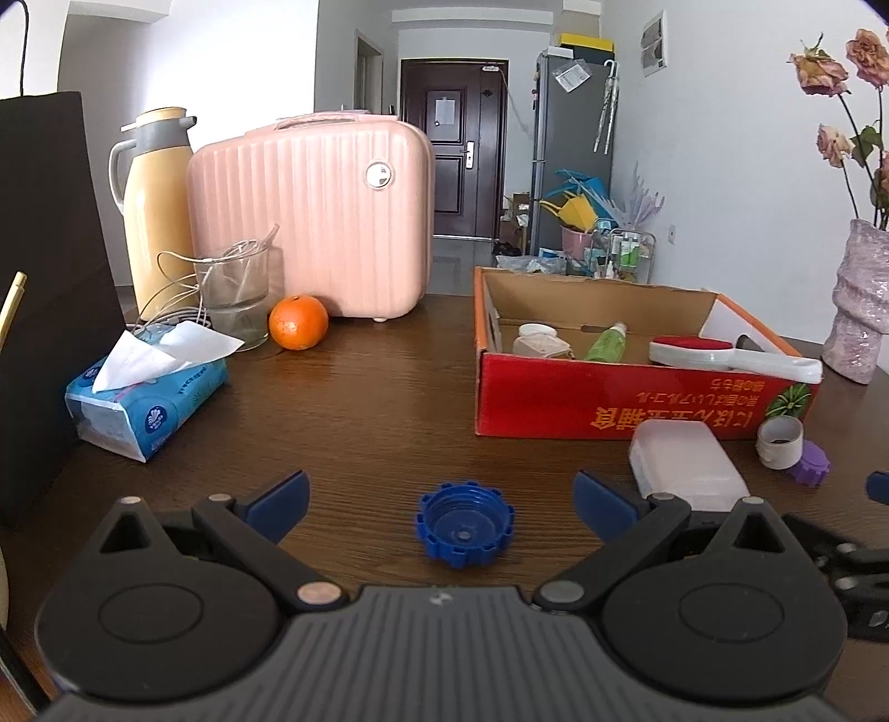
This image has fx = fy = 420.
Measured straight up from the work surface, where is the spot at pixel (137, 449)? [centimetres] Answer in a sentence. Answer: It's 1.6 cm up.
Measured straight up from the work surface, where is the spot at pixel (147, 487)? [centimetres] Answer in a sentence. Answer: It's 0.0 cm up.
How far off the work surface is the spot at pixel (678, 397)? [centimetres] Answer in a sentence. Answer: Its height is 4.6 cm.
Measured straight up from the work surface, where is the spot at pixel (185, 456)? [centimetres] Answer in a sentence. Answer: It's 0.0 cm up.
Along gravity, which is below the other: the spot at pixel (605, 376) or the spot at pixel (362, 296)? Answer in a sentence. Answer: The spot at pixel (362, 296) is lower.
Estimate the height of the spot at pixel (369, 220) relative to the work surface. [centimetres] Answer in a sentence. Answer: Its height is 12.7 cm.
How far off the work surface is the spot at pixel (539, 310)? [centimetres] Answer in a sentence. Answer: It's 2.1 cm up.
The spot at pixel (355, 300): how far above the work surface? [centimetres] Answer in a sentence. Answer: Its height is 3.3 cm.
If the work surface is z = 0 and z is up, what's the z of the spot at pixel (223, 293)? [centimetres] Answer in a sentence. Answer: It's 6.1 cm up.
